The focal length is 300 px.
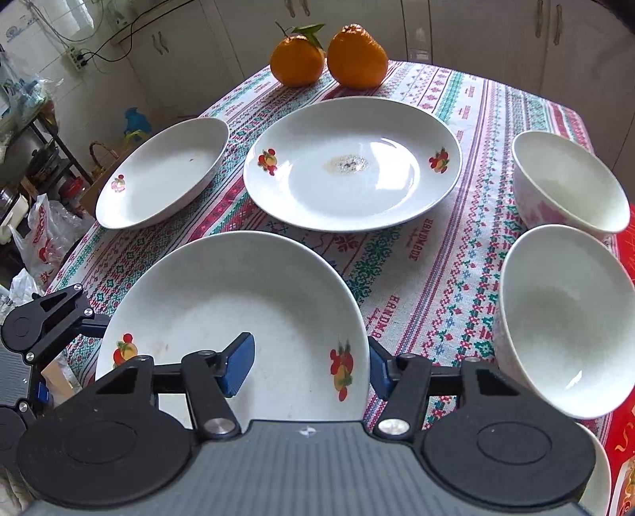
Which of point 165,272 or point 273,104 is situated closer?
point 165,272

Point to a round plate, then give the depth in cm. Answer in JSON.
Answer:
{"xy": [357, 187], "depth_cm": 23.8}

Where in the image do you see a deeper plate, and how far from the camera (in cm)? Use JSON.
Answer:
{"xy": [159, 179], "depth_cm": 31.3}

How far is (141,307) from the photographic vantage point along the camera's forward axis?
0.190m

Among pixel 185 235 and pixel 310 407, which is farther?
pixel 185 235

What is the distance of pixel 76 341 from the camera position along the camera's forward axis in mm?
219

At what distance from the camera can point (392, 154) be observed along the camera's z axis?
0.250 metres

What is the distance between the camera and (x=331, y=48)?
0.298 metres

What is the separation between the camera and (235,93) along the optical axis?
0.409m

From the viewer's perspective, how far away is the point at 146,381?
7.3cm

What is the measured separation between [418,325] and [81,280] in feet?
1.112

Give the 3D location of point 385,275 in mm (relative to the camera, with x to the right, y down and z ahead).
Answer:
(51, 2, 193)

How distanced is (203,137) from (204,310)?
0.234 metres

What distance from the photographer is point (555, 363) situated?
0.431 ft

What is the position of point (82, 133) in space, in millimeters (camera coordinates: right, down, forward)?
(-1292, -800, 1179)

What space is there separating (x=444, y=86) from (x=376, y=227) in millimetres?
309

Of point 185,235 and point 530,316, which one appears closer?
point 530,316

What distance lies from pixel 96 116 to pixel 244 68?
3.150 ft

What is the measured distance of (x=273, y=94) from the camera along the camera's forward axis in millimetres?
382
